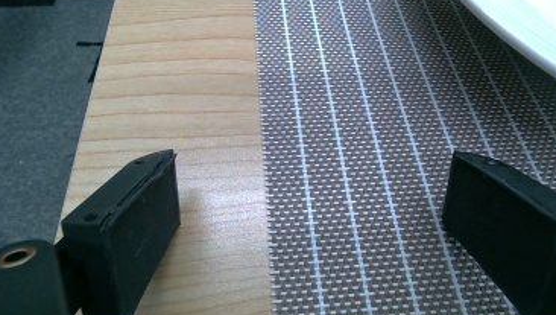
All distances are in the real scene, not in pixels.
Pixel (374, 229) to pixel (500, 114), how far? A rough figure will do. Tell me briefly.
Around 3 inches, point to point.

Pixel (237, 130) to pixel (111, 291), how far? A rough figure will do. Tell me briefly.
Around 3 inches, point to point.

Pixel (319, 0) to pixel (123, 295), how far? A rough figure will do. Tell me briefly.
Around 5 inches, point to point.

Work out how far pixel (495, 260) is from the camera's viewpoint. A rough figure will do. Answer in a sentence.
It's 3 inches away.

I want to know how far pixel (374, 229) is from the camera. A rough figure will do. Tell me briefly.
Close to 4 inches.

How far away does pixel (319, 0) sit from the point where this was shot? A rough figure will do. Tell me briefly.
Around 6 inches.

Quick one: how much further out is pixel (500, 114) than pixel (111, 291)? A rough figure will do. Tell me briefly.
Estimated 2 inches.

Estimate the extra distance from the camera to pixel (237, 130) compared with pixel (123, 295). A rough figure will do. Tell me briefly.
Roughly 2 inches.

